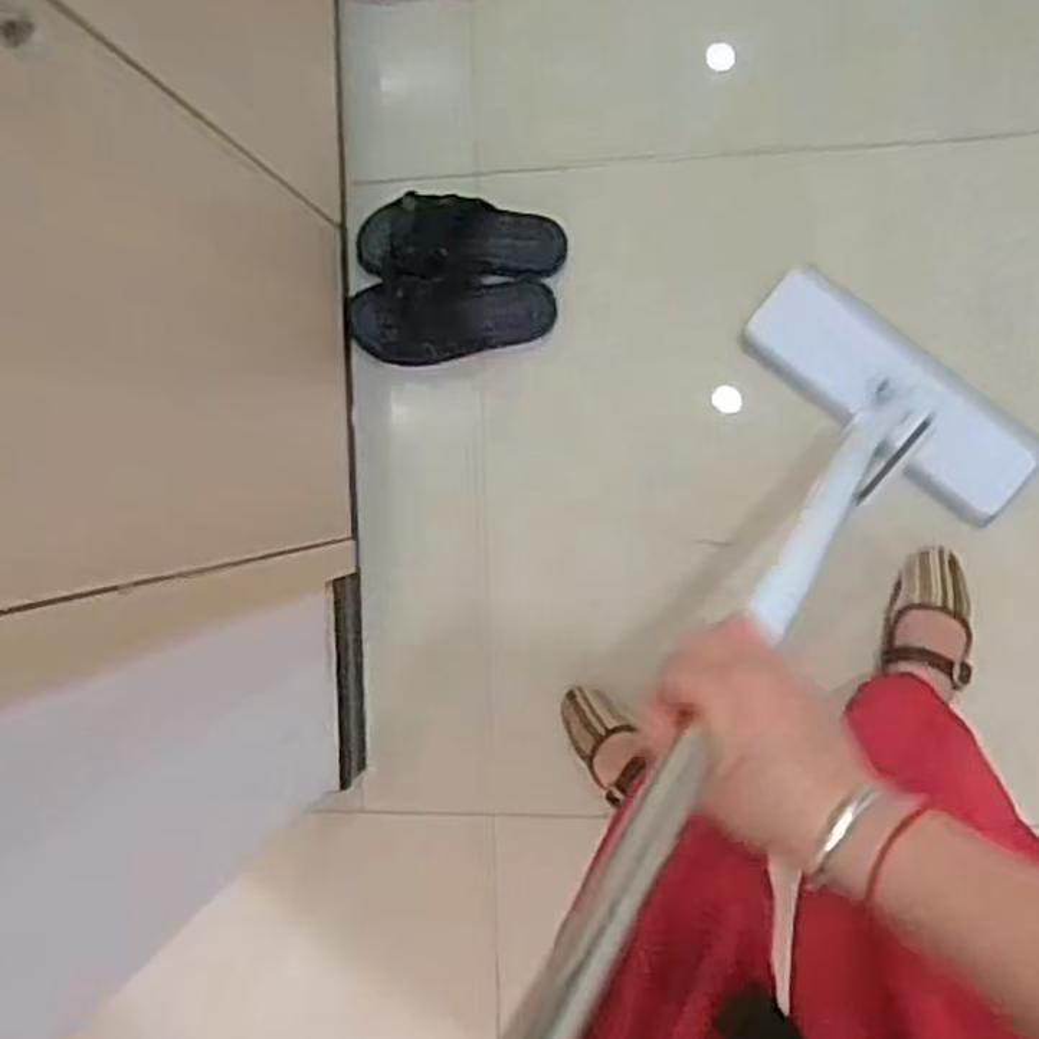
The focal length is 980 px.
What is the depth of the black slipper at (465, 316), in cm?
119.1
